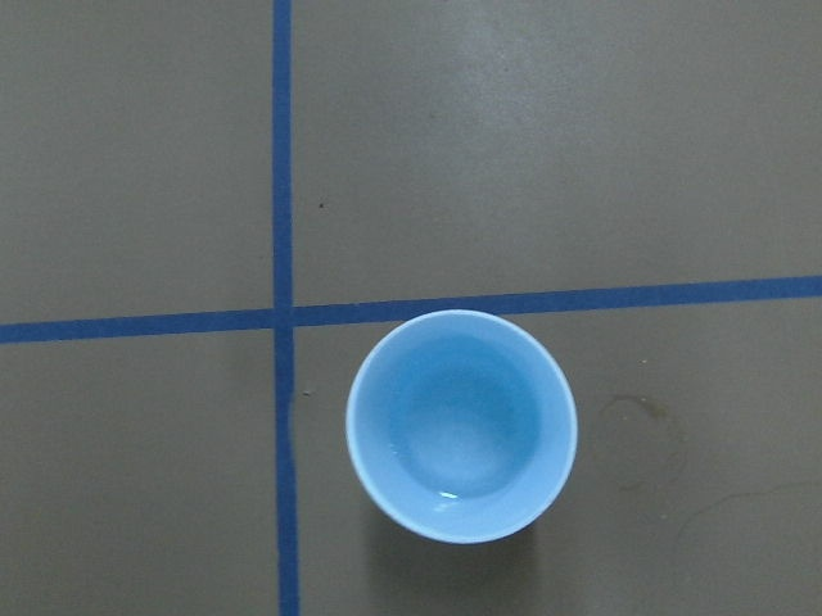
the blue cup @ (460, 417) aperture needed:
9 cm
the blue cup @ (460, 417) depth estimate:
27 cm
